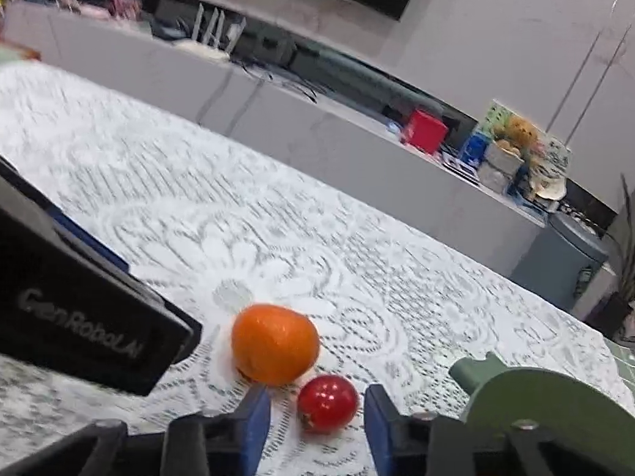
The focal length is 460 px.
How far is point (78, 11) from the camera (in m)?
1.443
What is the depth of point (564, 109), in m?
1.542
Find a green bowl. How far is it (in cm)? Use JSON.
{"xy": [572, 413], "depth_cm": 21.9}
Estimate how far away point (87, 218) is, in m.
0.294
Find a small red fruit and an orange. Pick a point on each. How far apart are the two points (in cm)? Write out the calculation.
Small red fruit: pixel (327, 404), depth ≈ 22.3 cm
Orange: pixel (275, 344), depth ≈ 22.5 cm
Gap across the image ≈ 3.9 cm
Depth gap = 22.5 − 22.3 = 0.2 cm
Distance = √(gap across the image² + depth gap²) = √(3.9² + 0.2²) = 3.9 cm
